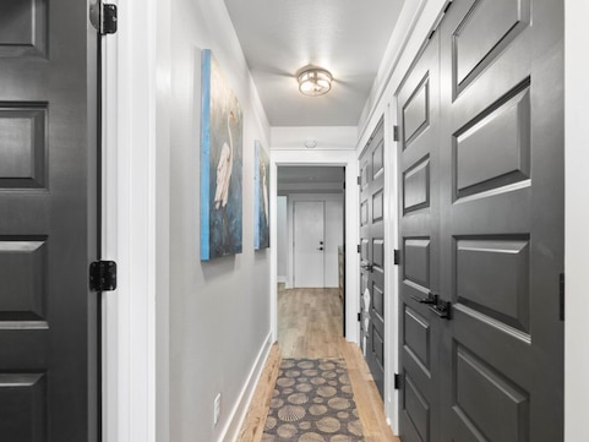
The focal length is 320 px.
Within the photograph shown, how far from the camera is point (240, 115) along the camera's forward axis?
2.10 metres

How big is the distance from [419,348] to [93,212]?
1465 millimetres

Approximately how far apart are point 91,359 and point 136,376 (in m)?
0.13

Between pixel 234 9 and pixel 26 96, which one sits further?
pixel 234 9

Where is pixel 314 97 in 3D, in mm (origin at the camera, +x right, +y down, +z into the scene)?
(191, -1106, 2946)

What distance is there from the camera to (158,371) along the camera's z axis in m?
0.99

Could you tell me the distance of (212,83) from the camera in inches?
61.4

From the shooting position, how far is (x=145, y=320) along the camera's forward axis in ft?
3.20

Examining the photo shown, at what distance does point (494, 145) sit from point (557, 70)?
0.25 m

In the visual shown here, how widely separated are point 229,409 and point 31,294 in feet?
4.30

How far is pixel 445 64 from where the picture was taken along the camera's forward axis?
4.01 ft

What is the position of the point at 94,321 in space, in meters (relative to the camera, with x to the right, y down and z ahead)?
(-0.56, 0.28, 0.95)

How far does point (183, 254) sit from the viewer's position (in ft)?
4.13

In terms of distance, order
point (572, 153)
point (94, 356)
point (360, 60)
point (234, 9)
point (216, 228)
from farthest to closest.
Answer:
point (360, 60) > point (234, 9) > point (216, 228) > point (94, 356) > point (572, 153)

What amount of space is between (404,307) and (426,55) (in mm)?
1304

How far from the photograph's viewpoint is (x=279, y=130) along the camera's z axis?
3754 millimetres

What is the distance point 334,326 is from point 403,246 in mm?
2789

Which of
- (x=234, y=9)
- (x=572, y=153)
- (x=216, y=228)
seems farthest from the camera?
(x=234, y=9)

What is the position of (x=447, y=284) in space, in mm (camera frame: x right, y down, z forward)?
(585, 243, 1180)

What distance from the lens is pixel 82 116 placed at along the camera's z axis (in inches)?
37.3

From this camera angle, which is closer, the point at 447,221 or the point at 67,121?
the point at 67,121

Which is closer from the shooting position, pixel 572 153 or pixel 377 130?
pixel 572 153

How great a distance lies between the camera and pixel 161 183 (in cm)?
105
